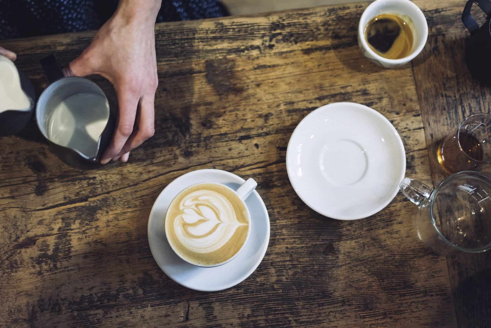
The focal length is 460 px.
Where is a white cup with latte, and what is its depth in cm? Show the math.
Position in the image: (209, 222)
Edge pixels: (174, 252), (256, 182)
Apparent size = sqrt((256 - 174)**2 + (252 - 182)**2) = 108 px
True size ~ 12.0 cm
Distance from the camera = focal length * true size / apparent size = 460 * 12.0 / 108 = 51.1 cm
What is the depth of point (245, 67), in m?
0.597
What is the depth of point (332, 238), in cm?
57.8
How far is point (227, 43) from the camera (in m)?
0.598
